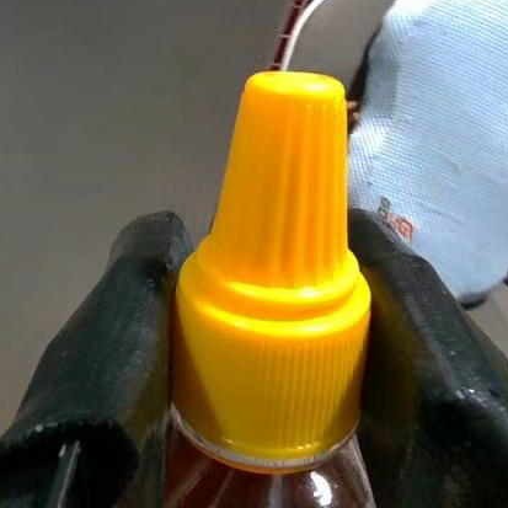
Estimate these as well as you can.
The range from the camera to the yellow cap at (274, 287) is 2.5in.
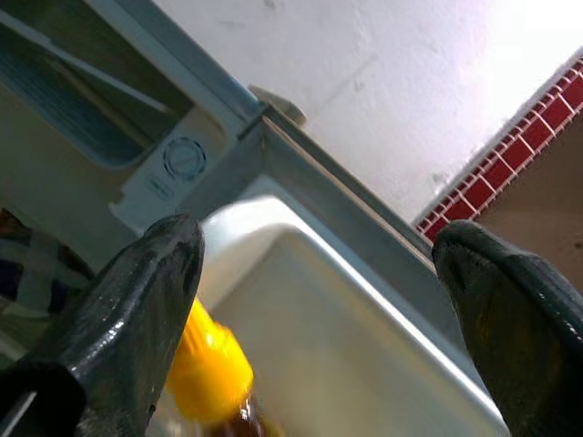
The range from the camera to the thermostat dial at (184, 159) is 14.0in.
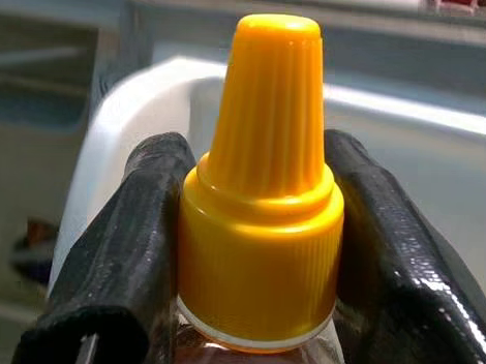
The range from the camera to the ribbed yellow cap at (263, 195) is 2.5in.
